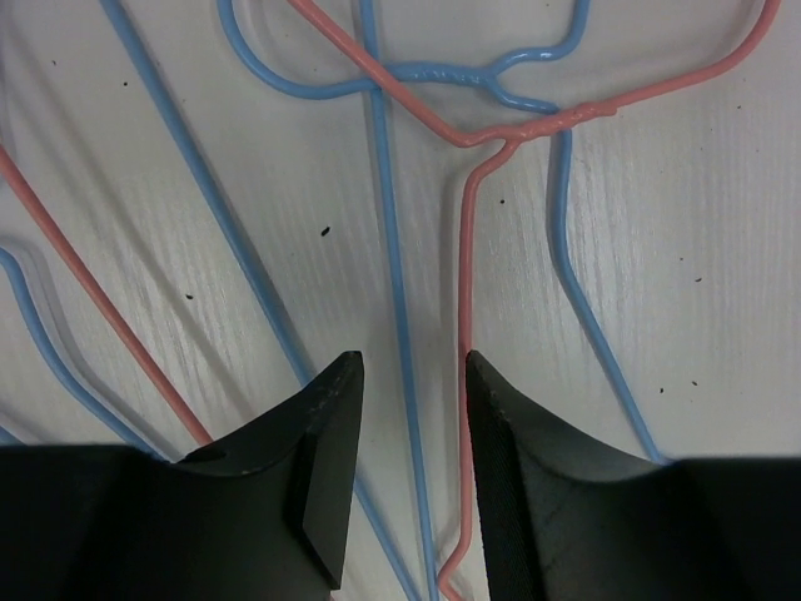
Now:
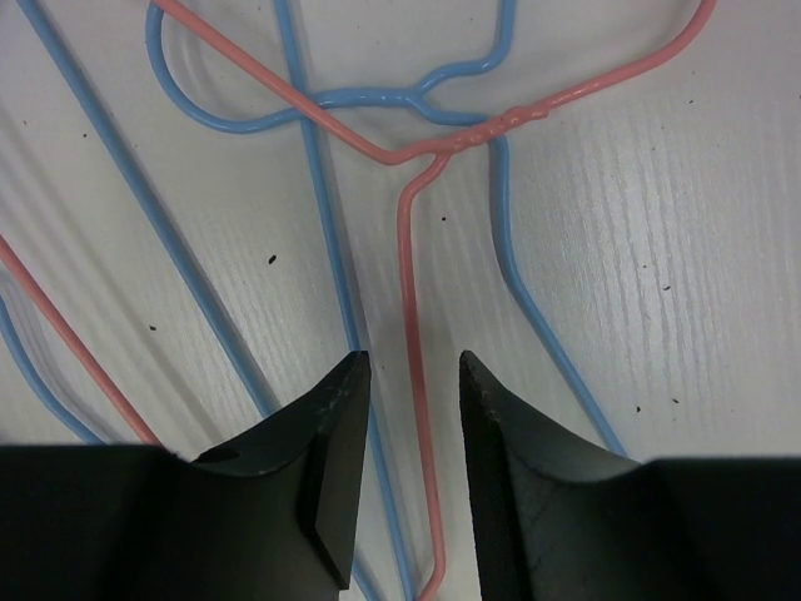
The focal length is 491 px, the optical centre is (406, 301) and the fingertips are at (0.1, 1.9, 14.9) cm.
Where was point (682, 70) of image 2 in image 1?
[736, 79]
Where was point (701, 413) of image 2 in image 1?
[716, 396]
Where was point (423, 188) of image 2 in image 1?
[491, 172]
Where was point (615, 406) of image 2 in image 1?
[641, 386]
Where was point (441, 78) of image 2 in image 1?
[514, 61]
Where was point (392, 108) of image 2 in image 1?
[463, 87]
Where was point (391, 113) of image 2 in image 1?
[461, 92]
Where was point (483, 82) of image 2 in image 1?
[554, 71]
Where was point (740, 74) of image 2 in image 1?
[785, 86]
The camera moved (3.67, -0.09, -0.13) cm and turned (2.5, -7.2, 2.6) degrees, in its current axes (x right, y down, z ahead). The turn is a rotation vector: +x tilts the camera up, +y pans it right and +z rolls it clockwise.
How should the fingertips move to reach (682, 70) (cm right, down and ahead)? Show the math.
Match in image 1: (736, 79)
Lens distortion: small
With the camera's turn undone = (736, 79) rotated by (-2.5, 7.2, -2.6) degrees = (815, 67)
Shift in x = 815 - 682 = 133 px
Pixels from centre = 815 - 406 = 409 px
Depth = (focal length · move right - pixels from centre · move ahead) / shift = (491 · 3.67 - 409 · (-0.13)) / 133 = (1801.97 - (-53.17)) / 133 = 1855.14 / 133 = 13.9 cm
Right of the camera = (x - centre x) · depth / focal length = (682 - 406) · 13.9 / 491 = 7.8 cm
Down from the camera = (y - centre y) · depth / focal length = (70 - 301) · 13.9 / 491 = -6.5 cm
From the fingertips = (right, down, depth) - fingertips = (7.8, -6.5, 13.9) - (0.1, 1.9, 14.9) = (7.7, -8.4, -1.0) cm
Would closing now pinch that exact spot? no
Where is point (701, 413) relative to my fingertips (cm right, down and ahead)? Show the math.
Match in image 1: (716, 396)
Lens distortion: small
With the camera's turn undone = (716, 396) rotated by (-2.5, 7.2, -2.6) degrees = (819, 412)
Shift in x = 819 - 701 = 118 px
Pixels from centre = 819 - 406 = 413 px
Depth = (focal length · move right - pixels from centre · move ahead) / shift = (491 · 3.67 - 413 · (-0.13)) / 118 = (1801.97 - (-53.69)) / 118 = 1855.66 / 118 = 15.7 cm
Right of the camera = (x - centre x) · depth / focal length = (701 - 406) · 15.7 / 491 = 9.4 cm
Down from the camera = (y - centre y) · depth / focal length = (413 - 301) · 15.7 / 491 = 3.6 cm
From the fingertips = (right, down, depth) - fingertips = (9.4, 3.6, 15.7) - (0.1, 1.9, 14.9) = (9.3, 1.7, 0.8) cm
Would closing now pinch that exact spot? no
